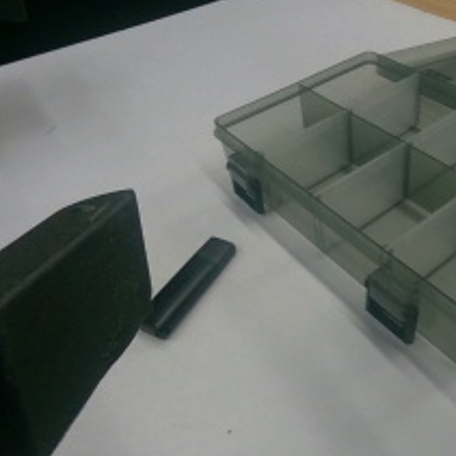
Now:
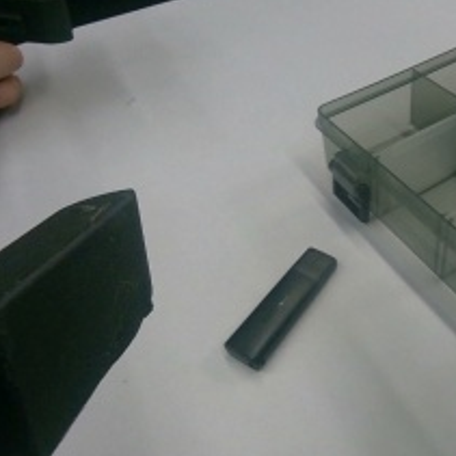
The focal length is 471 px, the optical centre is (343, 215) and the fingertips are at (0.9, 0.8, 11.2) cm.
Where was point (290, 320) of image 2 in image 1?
[192, 296]
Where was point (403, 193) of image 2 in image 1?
[285, 183]
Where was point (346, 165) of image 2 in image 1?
[239, 164]
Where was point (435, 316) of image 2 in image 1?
[318, 282]
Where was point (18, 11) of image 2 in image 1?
out of view
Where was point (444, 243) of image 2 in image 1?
[318, 219]
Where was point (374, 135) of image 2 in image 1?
[267, 139]
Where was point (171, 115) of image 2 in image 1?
[90, 139]
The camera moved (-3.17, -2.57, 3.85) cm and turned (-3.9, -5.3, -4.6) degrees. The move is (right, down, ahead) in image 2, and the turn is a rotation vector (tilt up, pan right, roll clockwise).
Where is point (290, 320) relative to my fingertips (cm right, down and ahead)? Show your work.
Match in image 1: (192, 296)
Lens distortion: small
Corrected for the turn = (192, 296) rotated by (3.9, 5.3, 4.6) degrees = (235, 252)
Shift in y = 252 - 320 = -68 px
Pixels from centre = 252 - 215 = 37 px
Depth = (focal length × move down - pixels from centre × move ahead) / shift = (471 × (-2.57) - 37 × 3.85) / (-68) = (-1210.47 - 142.45) / (-68) = -1352.92 / (-68) = 19.9 cm
Right of the camera = (x - centre x) × depth / focal length = (290 - 343) × 19.9 / 471 = -2.2 cm
Down from the camera = (y - centre y) × depth / focal length = (320 - 215) × 19.9 / 471 = 4.4 cm
From the fingertips = (right, down, depth) - fingertips = (-2.2, 4.4, 19.9) - (0.9, 0.8, 11.2) = (-3.1, 3.6, 8.7) cm
Between the fingers? no
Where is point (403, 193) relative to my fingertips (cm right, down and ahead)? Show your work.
Match in image 1: (285, 183)
Lens distortion: small
Corrected for the turn = (285, 183) rotated by (3.9, 5.3, 4.6) degrees = (333, 148)
Shift in x = 333 - 403 = -70 px
Pixels from centre = 333 - 343 = -10 px
Depth = (focal length × move right - pixels from centre × move ahead) / shift = (471 × (-3.17) - (-10) × 3.85) / (-70) = (-1493.07 - (-38.5)) / (-70) = -1454.57 / (-70) = 20.8 cm
Right of the camera = (x - centre x) × depth / focal length = (403 - 343) × 20.8 / 471 = 2.6 cm
Down from the camera = (y - centre y) × depth / focal length = (193 - 215) × 20.8 / 471 = -1.0 cm
From the fingertips = (right, down, depth) - fingertips = (2.6, -1.0, 20.8) - (0.9, 0.8, 11.2) = (1.7, -1.8, 9.6) cm
Between the fingers? no
